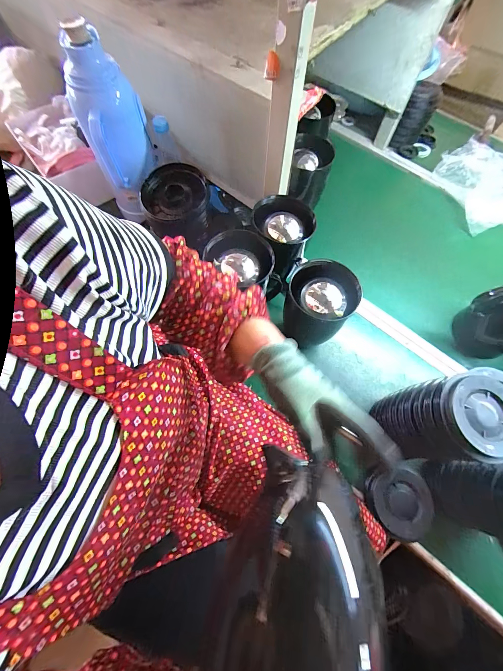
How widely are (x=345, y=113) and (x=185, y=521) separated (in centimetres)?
122.4

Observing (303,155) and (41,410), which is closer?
(41,410)

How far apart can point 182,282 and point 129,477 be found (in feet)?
0.722

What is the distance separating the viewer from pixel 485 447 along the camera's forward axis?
0.383 meters

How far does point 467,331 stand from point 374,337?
194 millimetres

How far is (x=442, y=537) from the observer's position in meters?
0.531

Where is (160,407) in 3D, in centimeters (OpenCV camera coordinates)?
(-9.3, 7.3, 29.5)

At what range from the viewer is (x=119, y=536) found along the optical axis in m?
0.265

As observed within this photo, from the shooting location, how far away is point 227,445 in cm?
46.4

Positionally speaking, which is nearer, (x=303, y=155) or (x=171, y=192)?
(x=171, y=192)

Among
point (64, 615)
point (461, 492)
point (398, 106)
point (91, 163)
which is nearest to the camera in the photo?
point (64, 615)

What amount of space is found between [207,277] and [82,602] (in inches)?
13.67

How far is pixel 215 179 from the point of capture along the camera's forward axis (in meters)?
0.761

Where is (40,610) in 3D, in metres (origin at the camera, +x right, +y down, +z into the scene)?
(-0.162, 0.210, 0.221)

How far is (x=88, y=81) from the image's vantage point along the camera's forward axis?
0.524 meters

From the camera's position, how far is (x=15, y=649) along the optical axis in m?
0.209

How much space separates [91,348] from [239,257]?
375 mm

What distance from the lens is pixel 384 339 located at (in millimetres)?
703

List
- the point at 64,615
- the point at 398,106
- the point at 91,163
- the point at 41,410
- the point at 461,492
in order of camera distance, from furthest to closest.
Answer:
the point at 398,106 → the point at 91,163 → the point at 461,492 → the point at 64,615 → the point at 41,410

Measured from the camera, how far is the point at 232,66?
0.530m

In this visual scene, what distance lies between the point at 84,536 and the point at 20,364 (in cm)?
15.4

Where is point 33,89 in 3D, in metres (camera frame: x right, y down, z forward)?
(-0.631, -0.713, 0.838)

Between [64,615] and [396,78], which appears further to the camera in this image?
[396,78]
